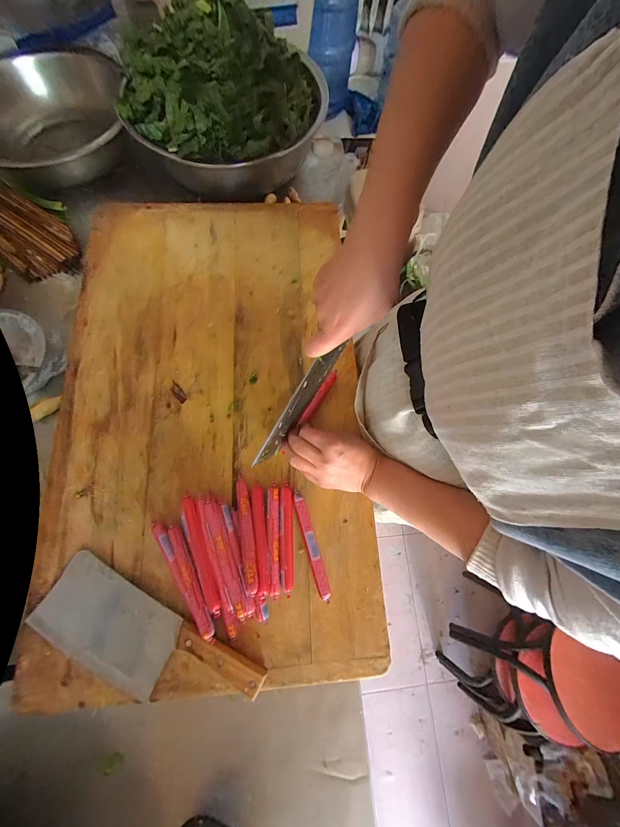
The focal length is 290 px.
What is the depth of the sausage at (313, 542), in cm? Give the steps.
Edge pixels: (296, 492), (328, 603)
True size ~ 15.2 cm
Size in the image = sqrt((328 - 296)**2 + (603 - 492)**2) = 116 px
Distance = focal length * true size / size in the image = 290 * 15.2 / 116 = 38.0 cm
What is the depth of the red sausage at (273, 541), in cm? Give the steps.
Edge pixels: (273, 485), (274, 598)
True size ~ 14.9 cm
Size in the image = sqrt((274 - 273)**2 + (598 - 485)**2) = 113 px
Distance = focal length * true size / size in the image = 290 * 14.9 / 113 = 38.2 cm
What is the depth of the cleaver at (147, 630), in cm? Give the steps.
Edge pixels: (64, 569), (253, 699)
True size ~ 27.2 cm
Size in the image = sqrt((253 - 64)**2 + (699 - 569)**2) = 229 px
Distance = focal length * true size / size in the image = 290 * 27.2 / 229 = 34.4 cm
